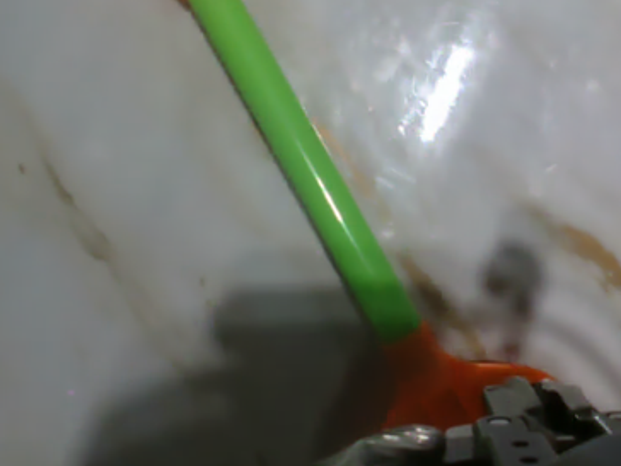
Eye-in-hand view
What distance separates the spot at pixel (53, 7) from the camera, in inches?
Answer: 13.5 inches.
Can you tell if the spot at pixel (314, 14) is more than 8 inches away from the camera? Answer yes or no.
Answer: Yes.
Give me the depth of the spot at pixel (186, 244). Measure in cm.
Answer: 34.7 centimetres.
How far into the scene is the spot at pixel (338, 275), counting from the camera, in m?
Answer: 0.345 metres.
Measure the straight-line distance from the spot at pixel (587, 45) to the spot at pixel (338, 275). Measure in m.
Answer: 0.151 metres.
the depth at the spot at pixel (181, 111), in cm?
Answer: 34.3 centimetres.
